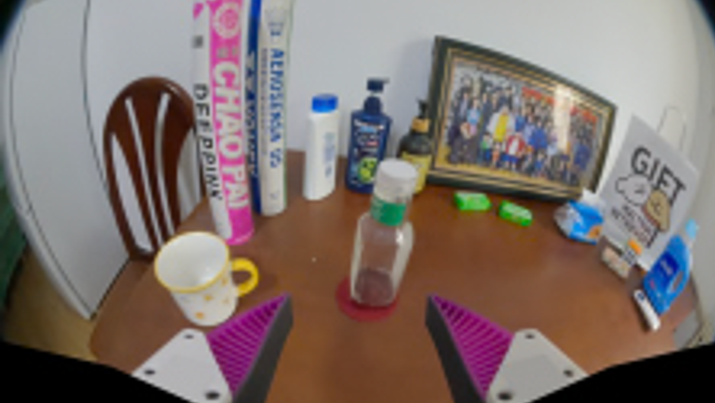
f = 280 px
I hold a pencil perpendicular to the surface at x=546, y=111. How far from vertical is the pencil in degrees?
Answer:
81°.
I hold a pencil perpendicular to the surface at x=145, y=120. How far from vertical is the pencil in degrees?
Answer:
82°.
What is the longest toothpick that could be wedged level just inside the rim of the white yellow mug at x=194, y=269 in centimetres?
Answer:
8.6 cm.
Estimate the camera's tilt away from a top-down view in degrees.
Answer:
55°.
